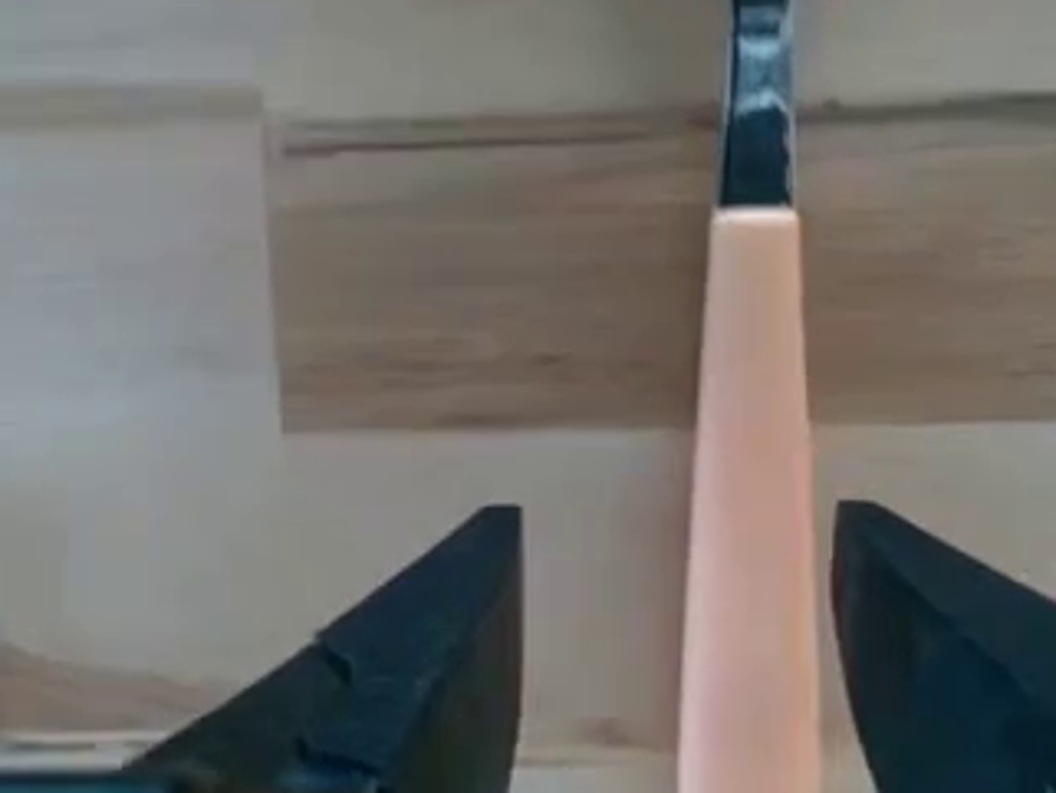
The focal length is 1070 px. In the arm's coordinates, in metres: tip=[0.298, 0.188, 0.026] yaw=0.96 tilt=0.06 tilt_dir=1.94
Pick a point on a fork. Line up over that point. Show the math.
Fork: at (758, 561)
Where the gripper would land: (649, 407)
Offset right in the image ≈ 0.013 m
Offset up in the image ≈ -0.015 m
Image right, in the arm's axes = (cos(yaw), sin(yaw)) = (cos(0.96), sin(0.96)) = (0.574, 0.819)
Image up, in the arm's axes = (-sin(yaw), cos(yaw)) = (-0.819, 0.574)
Move = offset right · image right + offset up · image up = 0.013 · (0.574, 0.819) + (-0.015) · (-0.819, 0.574) = (0.020, 0.002) m
Target = tip + move = (0.298, 0.188) + (0.020, 0.002) = (0.318, 0.190) m
Distance to move = √(0.020² + 0.002²) = 0.02010 m
Lined up to begin with (within 0.02 m)? 0.02010 ≥ 0.02, so no
